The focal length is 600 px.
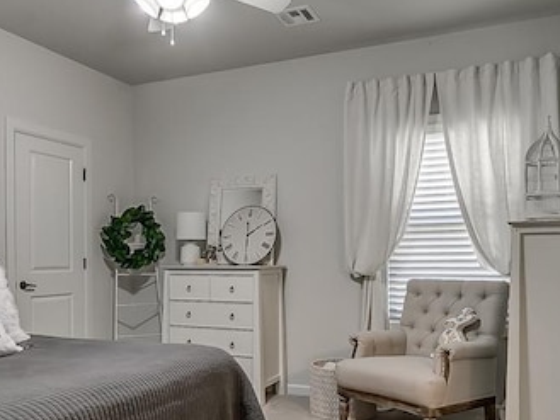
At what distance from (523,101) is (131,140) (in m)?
3.13

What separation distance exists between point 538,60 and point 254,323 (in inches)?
100.0

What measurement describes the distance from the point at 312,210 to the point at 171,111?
1.56m

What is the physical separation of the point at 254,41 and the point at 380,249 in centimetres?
173

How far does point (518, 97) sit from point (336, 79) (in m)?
1.29

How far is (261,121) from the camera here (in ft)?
16.3

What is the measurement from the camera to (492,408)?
148 inches

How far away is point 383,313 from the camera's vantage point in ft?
14.5

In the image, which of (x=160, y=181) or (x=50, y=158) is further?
(x=160, y=181)

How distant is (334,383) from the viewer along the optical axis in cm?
394

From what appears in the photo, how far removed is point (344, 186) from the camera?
4.57m

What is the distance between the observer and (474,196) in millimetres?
4186

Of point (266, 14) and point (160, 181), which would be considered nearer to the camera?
point (266, 14)

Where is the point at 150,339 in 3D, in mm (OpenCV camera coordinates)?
(-1123, 1120, 5079)

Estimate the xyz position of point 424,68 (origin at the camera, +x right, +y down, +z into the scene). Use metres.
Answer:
(1.00, -0.98, 4.52)

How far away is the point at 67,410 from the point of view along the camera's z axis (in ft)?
5.38

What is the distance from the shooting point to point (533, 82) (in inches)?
162

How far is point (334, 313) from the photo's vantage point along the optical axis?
182 inches

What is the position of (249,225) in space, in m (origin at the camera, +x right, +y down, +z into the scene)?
(-0.25, 0.13, 4.88)

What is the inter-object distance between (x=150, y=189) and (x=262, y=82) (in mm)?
1342
